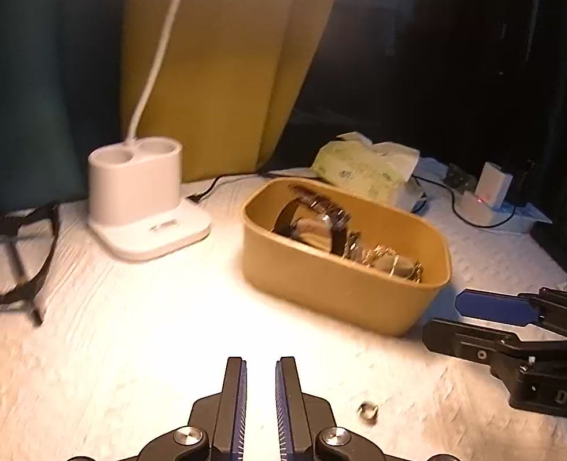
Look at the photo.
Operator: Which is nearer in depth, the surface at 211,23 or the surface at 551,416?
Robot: The surface at 551,416.
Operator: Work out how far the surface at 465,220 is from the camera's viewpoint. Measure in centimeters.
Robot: 46.5 cm.
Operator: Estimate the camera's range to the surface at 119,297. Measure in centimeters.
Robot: 23.3 cm.
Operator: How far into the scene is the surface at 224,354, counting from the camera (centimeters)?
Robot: 21.1 cm.
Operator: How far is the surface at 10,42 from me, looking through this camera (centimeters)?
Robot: 21.2 cm.
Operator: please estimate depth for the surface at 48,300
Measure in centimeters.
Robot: 21.4 cm.
